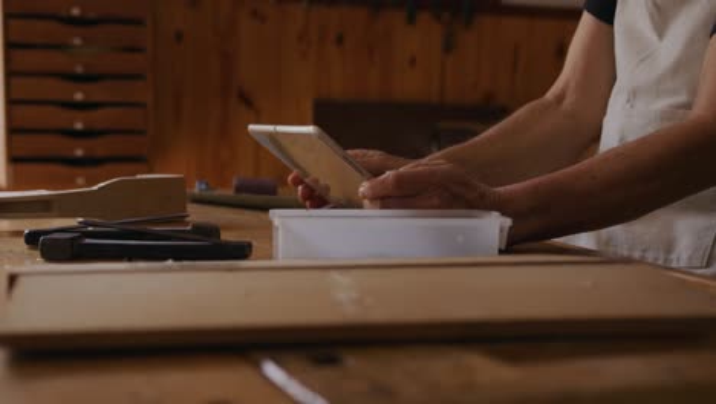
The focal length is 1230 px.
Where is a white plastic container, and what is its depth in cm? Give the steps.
Pixel: (386, 234)
Edge pixels: (276, 231), (505, 234)
Apparent span = √((505 - 276)² + (234 - 231)²) = 229 px
Actual span ≈ 22.6 cm
Distance from the camera = focal length · actual span / apparent span = 1230 · 22.6 / 229 = 121.4 cm
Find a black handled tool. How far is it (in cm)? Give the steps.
Pixel: (138, 250)
Edge pixels: (40, 247), (250, 251)
Apparent span = √((250 - 40)² + (251 - 247)²) = 210 px
Actual span ≈ 21.0 cm
Distance from the camera = focal length · actual span / apparent span = 1230 · 21.0 / 210 = 123.0 cm
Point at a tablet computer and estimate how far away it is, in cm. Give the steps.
Pixel: (315, 161)
Edge pixels: (250, 126), (361, 201)
Apparent span = √((361 - 250)² + (201 - 126)²) = 134 px
Actual span ≈ 15.6 cm
Distance from the camera = focal length · actual span / apparent span = 1230 · 15.6 / 134 = 143.2 cm
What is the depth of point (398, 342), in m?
0.97
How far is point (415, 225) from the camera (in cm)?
120.9
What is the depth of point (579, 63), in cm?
191.3
